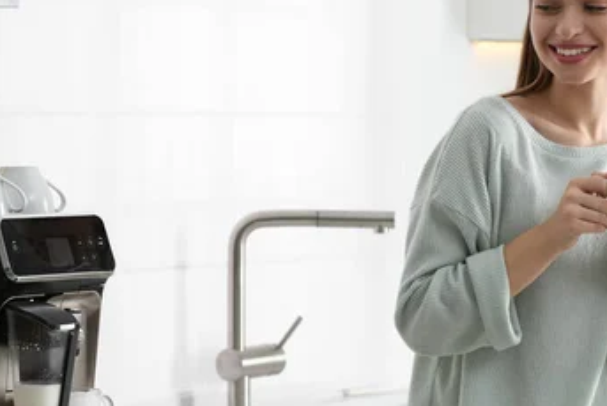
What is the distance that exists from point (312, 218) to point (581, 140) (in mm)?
882

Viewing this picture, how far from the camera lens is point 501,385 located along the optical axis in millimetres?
3253

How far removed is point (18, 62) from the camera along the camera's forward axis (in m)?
3.86

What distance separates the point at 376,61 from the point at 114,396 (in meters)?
0.99

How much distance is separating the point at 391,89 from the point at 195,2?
25.7 inches

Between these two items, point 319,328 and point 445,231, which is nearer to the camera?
point 445,231

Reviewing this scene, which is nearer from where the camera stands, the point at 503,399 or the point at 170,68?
the point at 503,399

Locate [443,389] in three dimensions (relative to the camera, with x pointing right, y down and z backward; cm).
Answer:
(18, 24, -333)

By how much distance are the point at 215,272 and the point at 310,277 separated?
1.04 feet

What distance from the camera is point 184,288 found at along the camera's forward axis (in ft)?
14.0

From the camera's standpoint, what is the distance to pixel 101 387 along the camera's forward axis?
4.04 m

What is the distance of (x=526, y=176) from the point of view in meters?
3.24

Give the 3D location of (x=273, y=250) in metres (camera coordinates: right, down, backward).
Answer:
(-0.05, 0.08, -4.51)

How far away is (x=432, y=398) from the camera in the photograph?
11.0ft

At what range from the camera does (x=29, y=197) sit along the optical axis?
3212 millimetres

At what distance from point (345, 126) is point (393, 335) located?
1.40ft

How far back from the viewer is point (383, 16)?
4799 mm

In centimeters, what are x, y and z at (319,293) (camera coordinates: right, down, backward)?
(3, 16, -465)

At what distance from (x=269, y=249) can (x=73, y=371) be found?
1.46 metres

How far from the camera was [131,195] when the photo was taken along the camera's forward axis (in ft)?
13.6

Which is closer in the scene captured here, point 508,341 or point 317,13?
point 508,341
